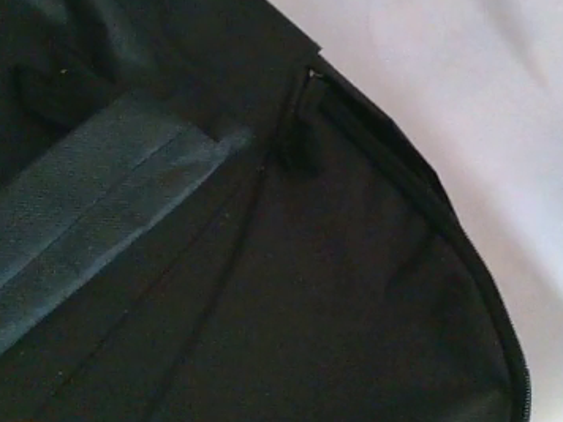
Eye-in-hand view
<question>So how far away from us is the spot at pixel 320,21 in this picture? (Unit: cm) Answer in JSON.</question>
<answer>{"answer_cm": 42.6}</answer>
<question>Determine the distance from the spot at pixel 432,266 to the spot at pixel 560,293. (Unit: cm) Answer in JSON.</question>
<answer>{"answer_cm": 18.2}</answer>
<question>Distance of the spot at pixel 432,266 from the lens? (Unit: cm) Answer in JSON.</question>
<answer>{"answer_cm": 28.9}</answer>
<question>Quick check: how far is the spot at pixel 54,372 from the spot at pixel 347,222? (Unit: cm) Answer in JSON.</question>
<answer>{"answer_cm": 13.7}</answer>
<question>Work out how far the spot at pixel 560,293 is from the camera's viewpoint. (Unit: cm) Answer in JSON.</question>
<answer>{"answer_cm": 41.8}</answer>
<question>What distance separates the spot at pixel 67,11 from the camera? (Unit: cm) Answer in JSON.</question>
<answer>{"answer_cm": 25.5}</answer>
